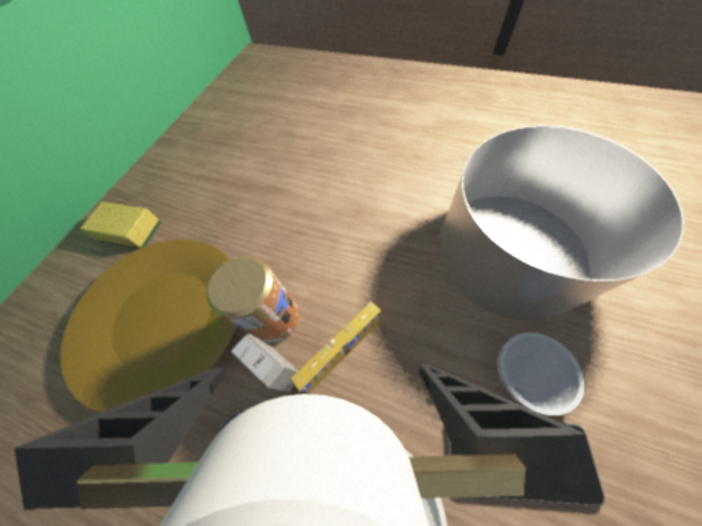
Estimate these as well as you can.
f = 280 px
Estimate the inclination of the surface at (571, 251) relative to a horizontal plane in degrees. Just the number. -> 0
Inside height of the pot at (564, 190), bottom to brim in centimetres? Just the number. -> 12.5
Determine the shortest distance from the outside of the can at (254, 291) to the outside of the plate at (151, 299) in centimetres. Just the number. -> 0.9
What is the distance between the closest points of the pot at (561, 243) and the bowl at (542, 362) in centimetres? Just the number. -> 2.4
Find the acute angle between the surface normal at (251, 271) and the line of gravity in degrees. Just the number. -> 0
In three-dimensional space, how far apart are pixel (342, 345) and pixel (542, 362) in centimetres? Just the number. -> 23.7
